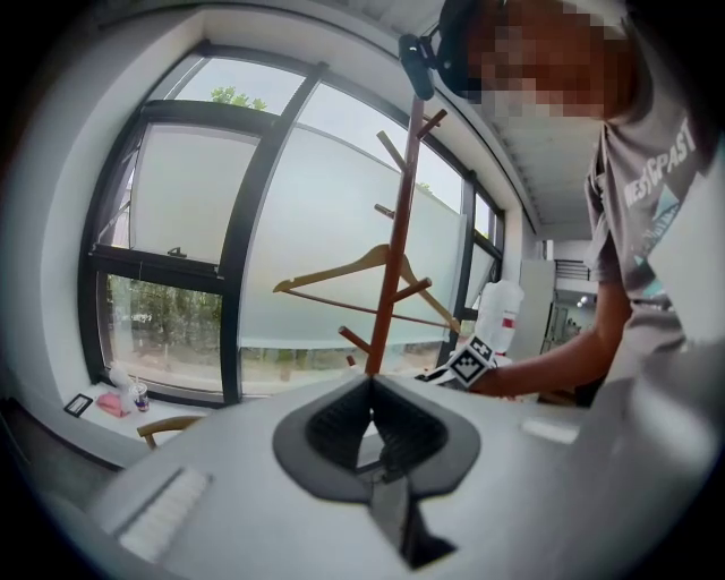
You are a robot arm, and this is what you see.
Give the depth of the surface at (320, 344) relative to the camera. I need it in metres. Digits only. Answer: 0.966
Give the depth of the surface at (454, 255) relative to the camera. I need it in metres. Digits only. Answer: 1.486
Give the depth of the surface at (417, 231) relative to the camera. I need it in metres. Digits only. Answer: 1.228
